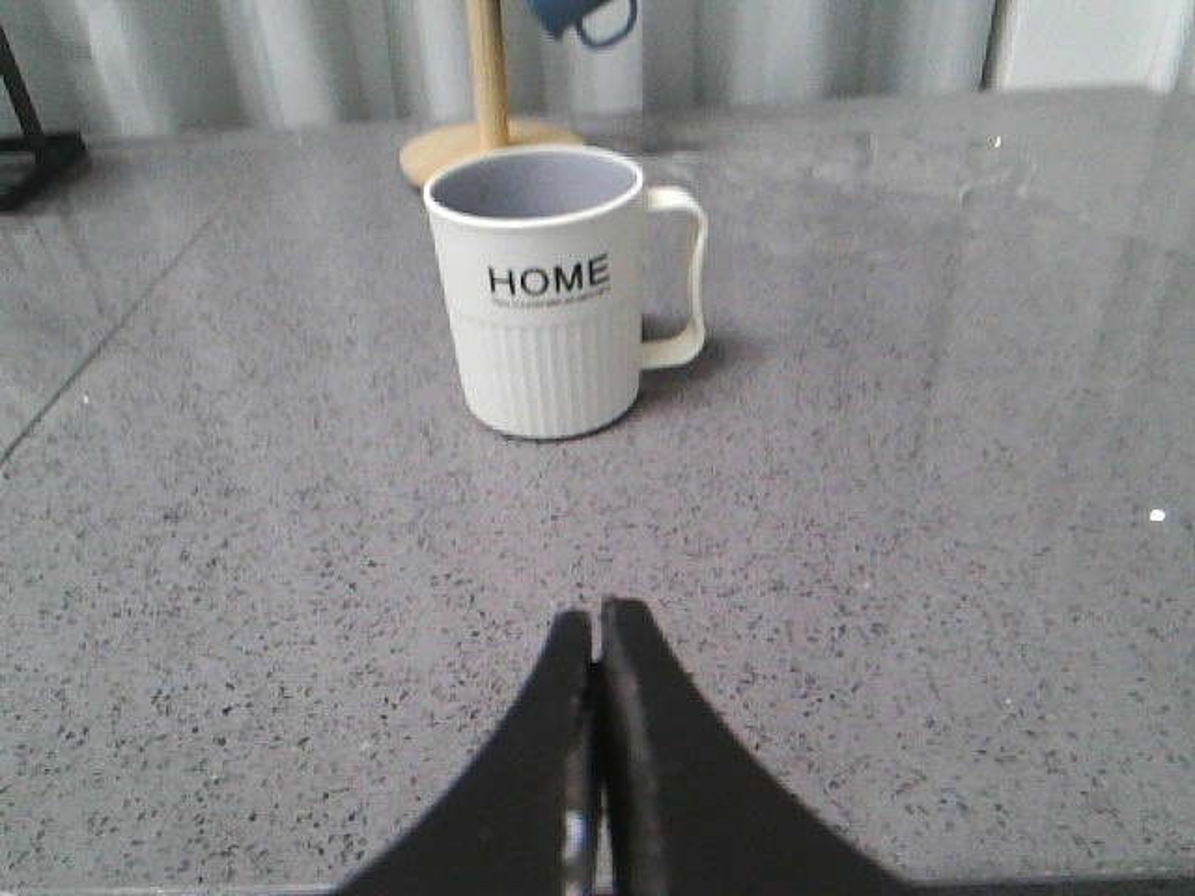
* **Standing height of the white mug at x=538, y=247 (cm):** 9.5
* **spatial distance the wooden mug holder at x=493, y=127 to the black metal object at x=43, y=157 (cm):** 32.0
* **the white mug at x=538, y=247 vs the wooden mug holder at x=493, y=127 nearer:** white mug
